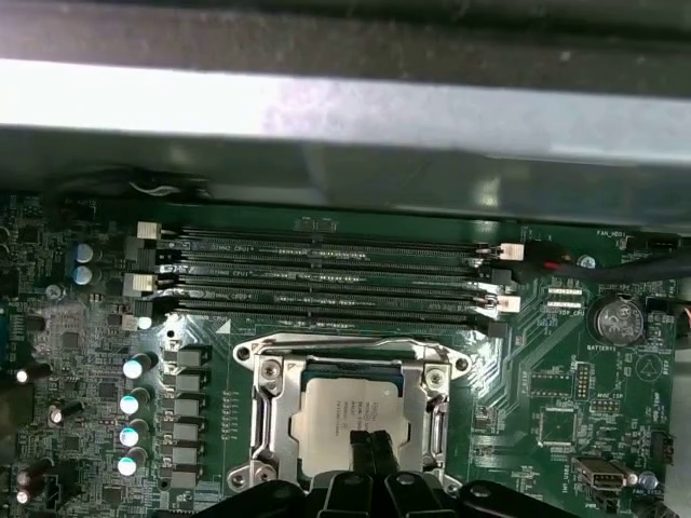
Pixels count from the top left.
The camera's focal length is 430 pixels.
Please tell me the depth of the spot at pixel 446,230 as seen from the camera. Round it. 18 centimetres
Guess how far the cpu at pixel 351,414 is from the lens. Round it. 18 centimetres
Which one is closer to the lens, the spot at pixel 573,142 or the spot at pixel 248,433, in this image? the spot at pixel 573,142
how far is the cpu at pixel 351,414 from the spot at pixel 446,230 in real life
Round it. 9 centimetres
